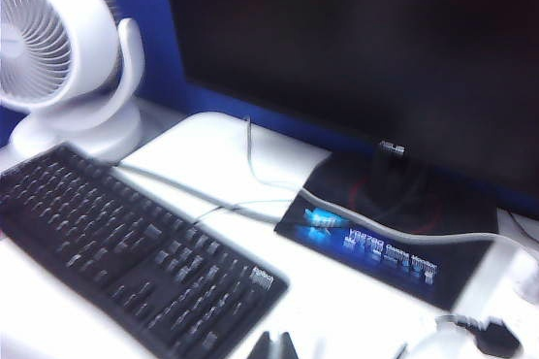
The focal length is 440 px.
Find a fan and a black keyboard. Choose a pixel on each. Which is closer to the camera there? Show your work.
Fan: at (72, 65), depth ≈ 61.2 cm
Black keyboard: at (186, 293), depth ≈ 47.9 cm
Comparison: 47.9 < 61.2
Closer: black keyboard
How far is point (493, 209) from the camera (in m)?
0.63
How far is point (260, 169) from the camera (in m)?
0.69
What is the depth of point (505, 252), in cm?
57.1
